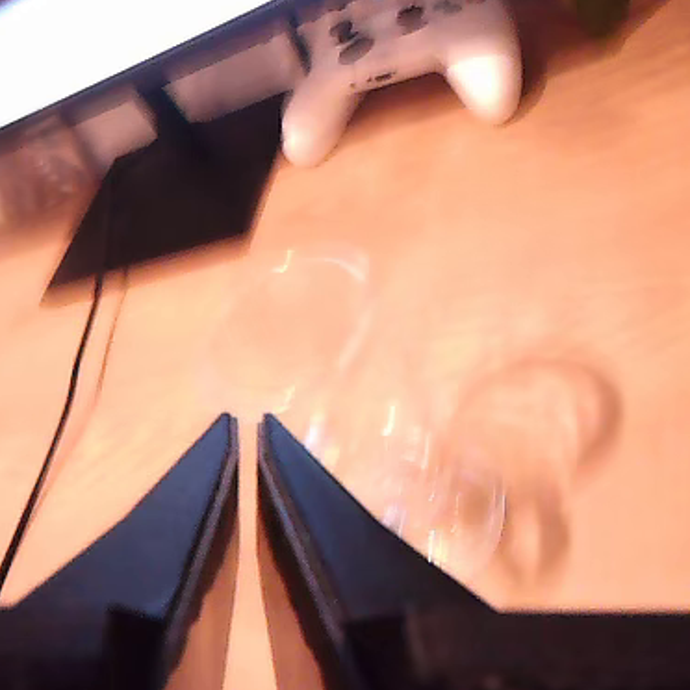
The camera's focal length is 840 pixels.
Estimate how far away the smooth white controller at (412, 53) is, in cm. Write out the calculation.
True span ≈ 13.8 cm
Edges: (303, 78), (515, 31)
Span in the image = sqrt((515 - 303)^2 + (78 - 31)^2) = 217 px
Distance = focal length * true span / span in the image = 840 * 13.8 / 217 = 53.4 cm
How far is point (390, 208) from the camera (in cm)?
47.4
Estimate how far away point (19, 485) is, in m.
0.48
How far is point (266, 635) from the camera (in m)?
0.33
